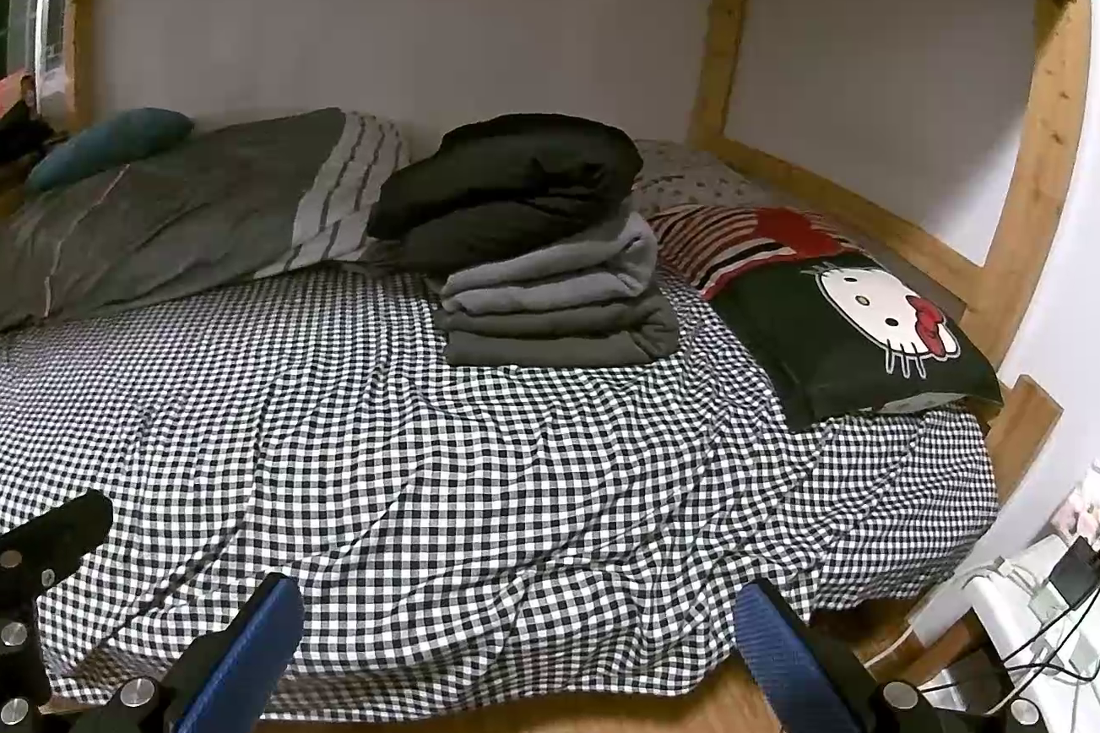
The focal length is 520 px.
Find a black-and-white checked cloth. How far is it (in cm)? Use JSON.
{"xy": [481, 533], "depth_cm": 46.2}
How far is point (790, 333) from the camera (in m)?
0.652
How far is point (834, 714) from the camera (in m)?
0.071
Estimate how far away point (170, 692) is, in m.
0.068
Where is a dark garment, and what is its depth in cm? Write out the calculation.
Position in the image: (655, 338)
Edge pixels: (454, 365), (676, 322)
Apparent size = √((676 - 454)² + (365 - 322)²) = 226 px
Physical size ≈ 27.3 cm
Depth = focal length · physical size / apparent size = 520 · 27.3 / 226 = 62.8 cm
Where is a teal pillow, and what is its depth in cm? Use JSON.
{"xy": [139, 133], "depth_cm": 78.1}
